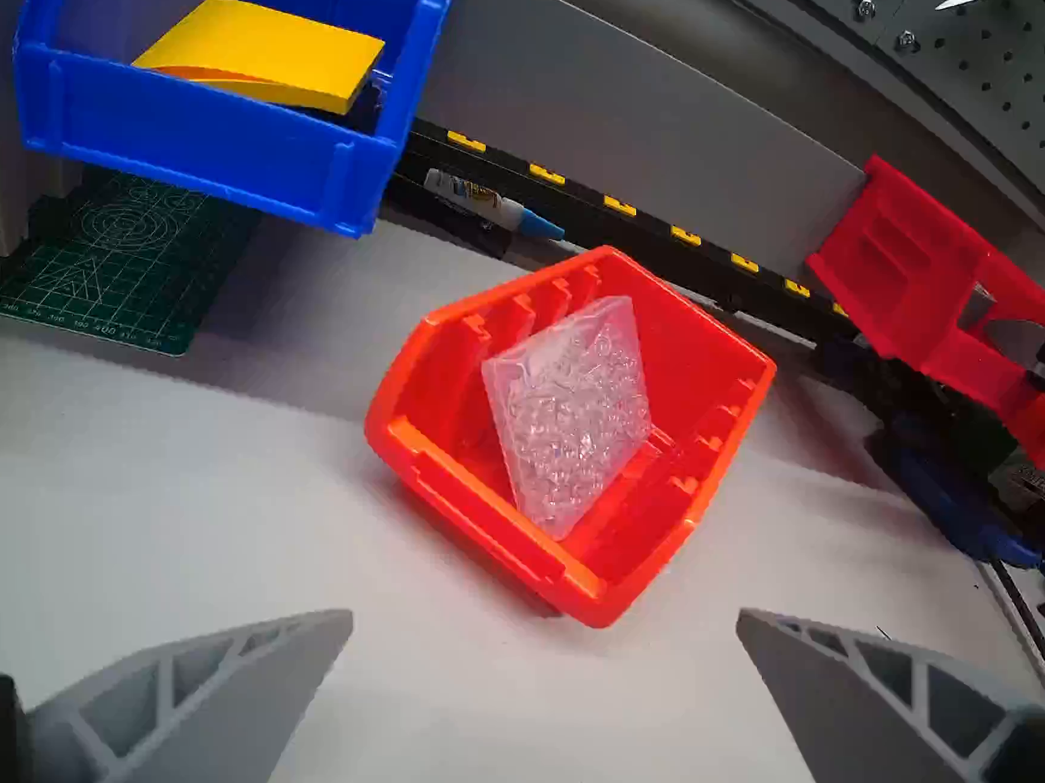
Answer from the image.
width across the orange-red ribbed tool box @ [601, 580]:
103 mm.
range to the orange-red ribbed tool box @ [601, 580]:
188 mm.
